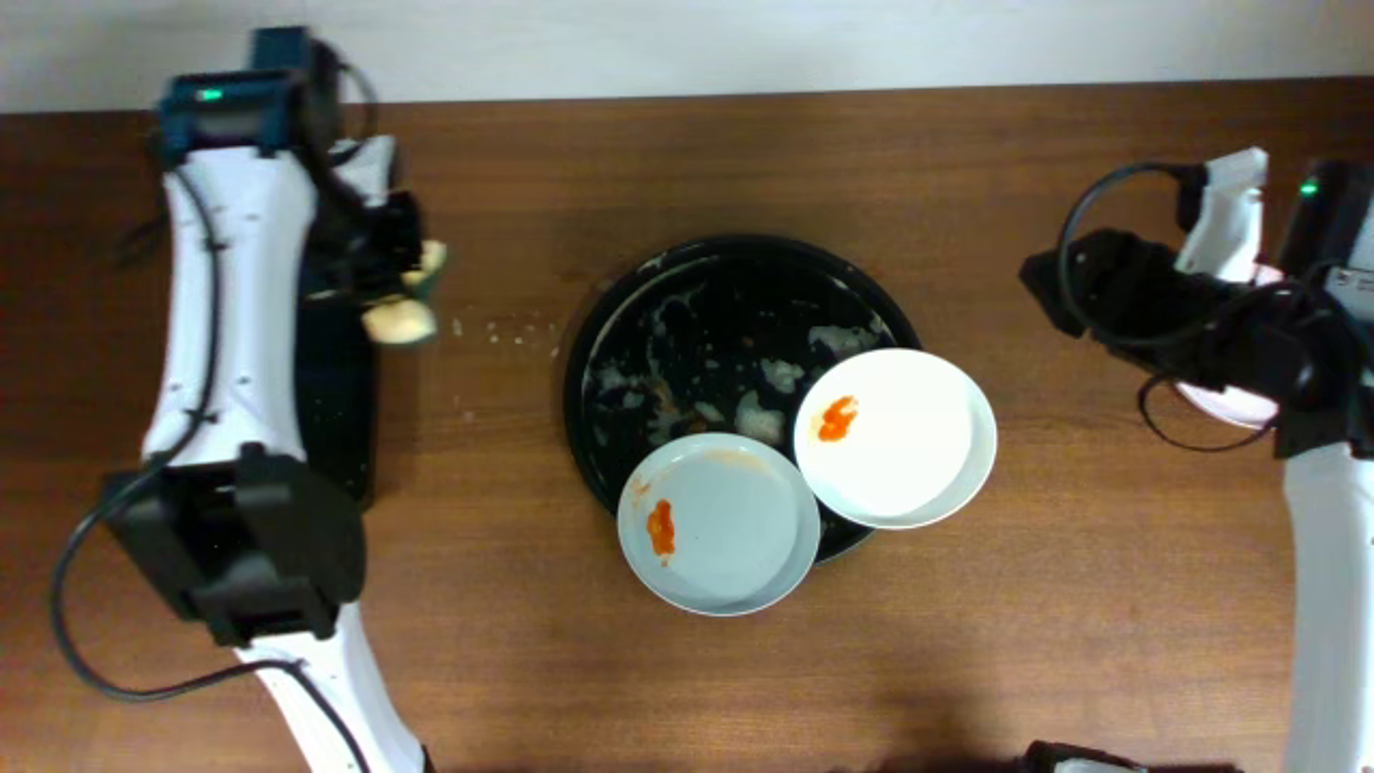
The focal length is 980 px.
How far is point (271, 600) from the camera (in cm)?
52.8
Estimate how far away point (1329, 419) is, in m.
0.433
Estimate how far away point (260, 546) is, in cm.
52.3
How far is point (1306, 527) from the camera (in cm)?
44.9
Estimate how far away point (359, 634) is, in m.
0.610
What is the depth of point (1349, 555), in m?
0.417
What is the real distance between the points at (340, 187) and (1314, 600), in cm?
59.3
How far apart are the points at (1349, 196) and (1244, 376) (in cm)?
10.5
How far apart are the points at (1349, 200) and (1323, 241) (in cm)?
2.2
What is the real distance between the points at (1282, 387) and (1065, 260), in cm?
19.8
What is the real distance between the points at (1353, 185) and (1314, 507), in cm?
16.3
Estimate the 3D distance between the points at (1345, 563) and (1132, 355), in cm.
19.3
